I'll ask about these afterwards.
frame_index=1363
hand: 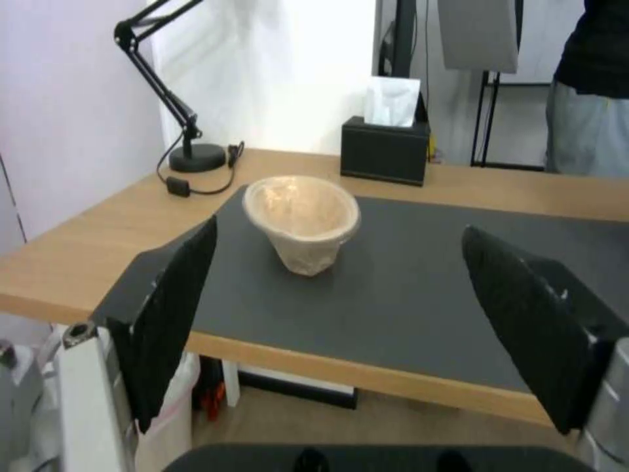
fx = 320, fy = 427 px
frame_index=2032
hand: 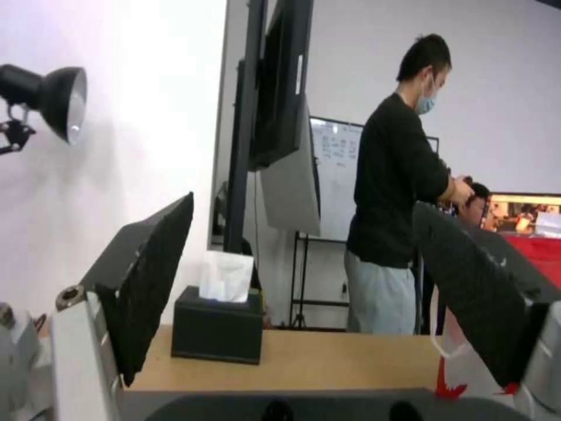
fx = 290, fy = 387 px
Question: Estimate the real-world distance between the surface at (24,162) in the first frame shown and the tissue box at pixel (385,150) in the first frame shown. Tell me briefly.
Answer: Just about 95.0 cm.

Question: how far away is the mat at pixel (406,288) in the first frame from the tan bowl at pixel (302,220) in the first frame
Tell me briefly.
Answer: Just about 18.5 cm.

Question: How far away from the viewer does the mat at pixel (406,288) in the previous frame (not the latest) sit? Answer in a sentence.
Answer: It's about 43.2 cm away.

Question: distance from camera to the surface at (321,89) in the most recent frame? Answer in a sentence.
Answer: The camera is 297.6 cm from the surface at (321,89) in the most recent frame.

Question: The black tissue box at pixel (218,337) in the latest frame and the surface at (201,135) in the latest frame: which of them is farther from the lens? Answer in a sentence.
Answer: I'd go with the surface at (201,135) in the latest frame.

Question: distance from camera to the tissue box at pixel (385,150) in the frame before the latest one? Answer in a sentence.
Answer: It's 73.0 cm away.

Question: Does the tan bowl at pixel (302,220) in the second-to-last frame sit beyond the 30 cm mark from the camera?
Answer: yes

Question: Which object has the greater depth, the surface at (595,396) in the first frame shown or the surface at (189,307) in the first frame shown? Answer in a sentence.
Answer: The surface at (189,307) in the first frame shown is the more distant one.

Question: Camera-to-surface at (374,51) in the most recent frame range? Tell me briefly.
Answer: Depth: 305.7 cm.

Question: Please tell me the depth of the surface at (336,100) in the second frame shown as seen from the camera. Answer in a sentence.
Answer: The surface at (336,100) in the second frame shown sits about 300.2 cm away.

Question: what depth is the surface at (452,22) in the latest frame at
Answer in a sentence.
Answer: The depth is 318.2 cm.

